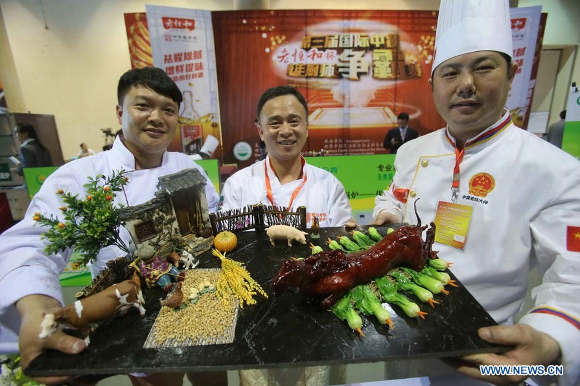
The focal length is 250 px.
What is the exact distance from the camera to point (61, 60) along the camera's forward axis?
7065mm

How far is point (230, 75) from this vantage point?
19.5ft

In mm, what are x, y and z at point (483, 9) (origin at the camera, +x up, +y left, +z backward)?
(1190, -1256, -1613)

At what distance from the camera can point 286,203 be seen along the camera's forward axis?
237 centimetres

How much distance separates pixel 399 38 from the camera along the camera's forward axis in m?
5.86

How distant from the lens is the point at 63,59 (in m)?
7.06

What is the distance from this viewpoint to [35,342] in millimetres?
1028

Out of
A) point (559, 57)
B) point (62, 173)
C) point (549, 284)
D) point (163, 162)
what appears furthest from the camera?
point (559, 57)

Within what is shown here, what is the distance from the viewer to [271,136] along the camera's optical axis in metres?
2.25

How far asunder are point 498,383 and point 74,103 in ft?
33.6

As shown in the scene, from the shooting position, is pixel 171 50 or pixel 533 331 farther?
pixel 171 50

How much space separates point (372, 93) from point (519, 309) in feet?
18.1

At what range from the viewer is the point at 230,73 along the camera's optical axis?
5.93m

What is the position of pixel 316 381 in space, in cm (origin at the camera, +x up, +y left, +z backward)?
(-150, -21, -199)

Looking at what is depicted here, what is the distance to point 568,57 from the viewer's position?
27.1ft

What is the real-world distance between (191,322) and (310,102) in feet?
18.9

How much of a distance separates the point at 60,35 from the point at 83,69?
36.6 inches

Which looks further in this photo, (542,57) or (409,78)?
(542,57)

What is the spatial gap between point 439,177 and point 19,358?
142 inches

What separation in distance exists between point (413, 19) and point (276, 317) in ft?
23.5

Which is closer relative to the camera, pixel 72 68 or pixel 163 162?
pixel 163 162

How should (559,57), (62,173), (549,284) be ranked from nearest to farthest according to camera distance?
(549,284) < (62,173) < (559,57)

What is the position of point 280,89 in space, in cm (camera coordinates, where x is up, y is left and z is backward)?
(96, 9, -231)
